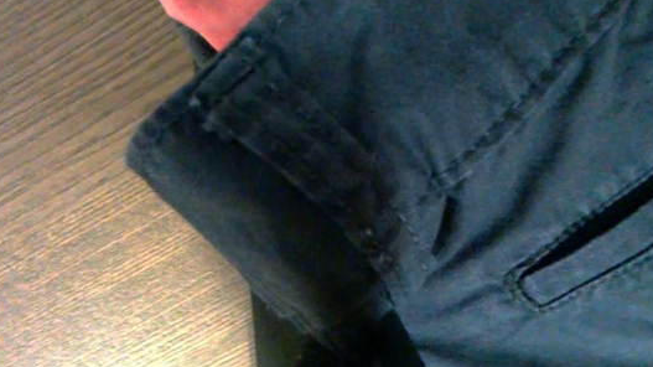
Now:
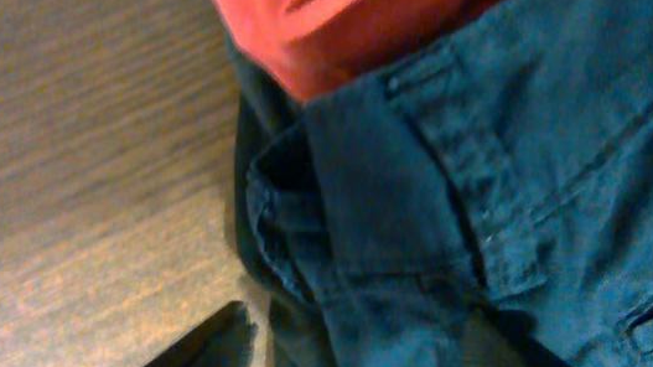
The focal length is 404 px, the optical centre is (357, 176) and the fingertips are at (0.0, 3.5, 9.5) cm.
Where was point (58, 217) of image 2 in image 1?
[67, 168]
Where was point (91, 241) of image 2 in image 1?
[92, 187]
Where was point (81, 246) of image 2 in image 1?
[86, 191]
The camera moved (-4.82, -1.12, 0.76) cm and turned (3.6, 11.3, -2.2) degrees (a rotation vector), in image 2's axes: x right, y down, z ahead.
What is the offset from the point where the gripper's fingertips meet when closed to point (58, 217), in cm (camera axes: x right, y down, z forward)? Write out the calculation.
Same point in image 1: (67, 168)
Lens distortion: small
Without the rotation = (67, 168) rotated by (-3.6, -11.3, 2.2) degrees = (-76, 179)
Shift in x = -76 - 58 = -134 px
Pixels from centre = -76 - 357 = -433 px
Depth = (focal length * move right - pixels from centre * move ahead) / shift = (404 * (-4.82) - (-433) * 0.76) / (-134) = (-1947.28 - (-329.08)) / (-134) = -1618.2 / (-134) = 12.1 cm
Right of the camera ~ -9.1 cm
Down from the camera ~ 1.3 cm
From the fingertips = (right, down, depth) - fingertips = (-9.1, 1.3, 12.1) - (0.0, 3.5, 9.5) = (-9.1, -2.2, 2.6) cm
Would the fingertips close on that exact spot? no
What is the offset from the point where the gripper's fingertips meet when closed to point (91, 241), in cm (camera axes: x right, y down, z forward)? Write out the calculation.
Same point in image 1: (92, 187)
Lens distortion: small
Without the rotation = (92, 187) rotated by (-3.6, -11.3, 2.2) degrees = (-43, 203)
Shift in x = -43 - 91 = -134 px
Pixels from centre = -43 - 357 = -400 px
Depth = (focal length * move right - pixels from centre * move ahead) / shift = (404 * (-4.82) - (-400) * 0.76) / (-134) = (-1947.28 - (-304)) / (-134) = -1643.28 / (-134) = 12.3 cm
Right of the camera = (x - centre x) * depth / focal length = (91 - 357) * 12.3 / 404 = -8.1 cm
Down from the camera = (y - centre y) * depth / focal length = (241 - 176) * 12.3 / 404 = 2.0 cm
From the fingertips = (right, down, depth) - fingertips = (-8.1, 2.0, 12.3) - (0.0, 3.5, 9.5) = (-8.1, -1.5, 2.8) cm
Would the fingertips close on that exact spot? no
